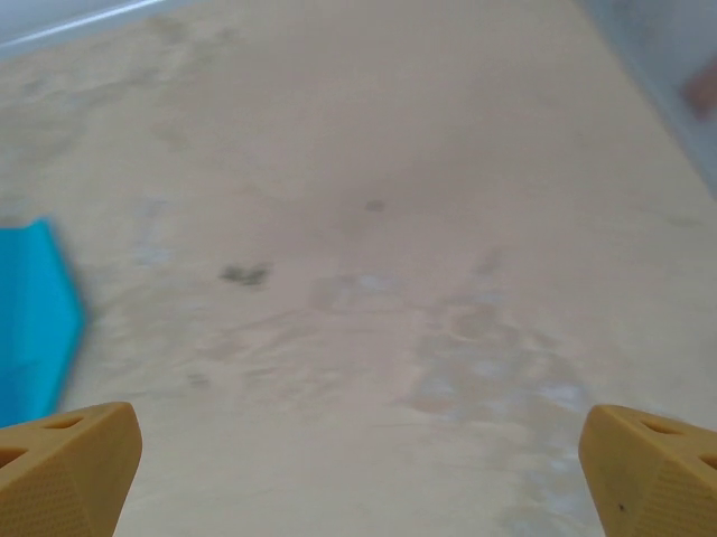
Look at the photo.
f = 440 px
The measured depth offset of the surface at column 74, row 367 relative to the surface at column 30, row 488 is 21.9 cm.
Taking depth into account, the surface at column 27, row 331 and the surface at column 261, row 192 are 18.3 cm apart.
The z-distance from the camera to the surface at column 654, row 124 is 31.8 cm.
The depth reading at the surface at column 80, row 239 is 31.7 cm.
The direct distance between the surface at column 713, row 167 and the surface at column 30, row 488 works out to 39.4 cm.
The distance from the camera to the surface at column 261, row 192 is 32.0 cm.
